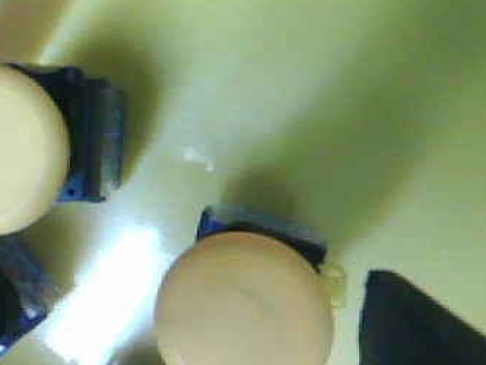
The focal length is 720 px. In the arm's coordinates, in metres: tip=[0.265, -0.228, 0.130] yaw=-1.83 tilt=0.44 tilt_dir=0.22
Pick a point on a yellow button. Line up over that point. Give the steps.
Yellow button: pixel (244, 327)
Going straight down, the gripper lands at: (206, 281)
Error right in the picture ≈ 0.008 m
Error up in the picture ≈ -0.010 m
Picture right, in the arm's axes = (cos(yaw), sin(yaw)) = (cos(-1.83), sin(-1.83)) = (-0.256, -0.967)
Picture up, in the arm's axes = (-sin(yaw), cos(yaw)) = (0.967, -0.256)
Move = error right × picture right + error up × picture up = 0.008 × (-0.256, -0.967) + (-0.010) × (0.967, -0.256) = (-0.012, -0.005) m
Target = tip + move = (0.265, -0.228) + (-0.012, -0.005) = (0.253, -0.233) m
Distance to move = √((-0.012)² + (-0.005)²) = 0.013 m
Lined up to begin with (within 0.02 m)? 0.013 < 0.02, so yes
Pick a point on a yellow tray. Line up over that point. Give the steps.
Yellow tray: pixel (345, 6)
Going straight down, the gripper lands at: (206, 281)
Error right in the picture ≈ 0.035 m
Error up in the picture ≈ 0.074 m
Picture right, in the arm's axes = (cos(yaw), sin(yaw)) = (cos(-1.83), sin(-1.83)) = (-0.256, -0.967)
Picture up, in the arm's axes = (-sin(yaw), cos(yaw)) = (0.967, -0.256)
Move = error right × picture right + error up × picture up = 0.035 × (-0.256, -0.967) + 0.074 × (0.967, -0.256) = (0.063, -0.053) m
Target = tip + move = (0.265, -0.228) + (0.063, -0.053) = (0.328, -0.281) m
Distance to move = √(0.063² + (-0.053)²) = 0.082 m
Lined up to begin with (within 0.02 m)? 0.082 ≥ 0.02, so no
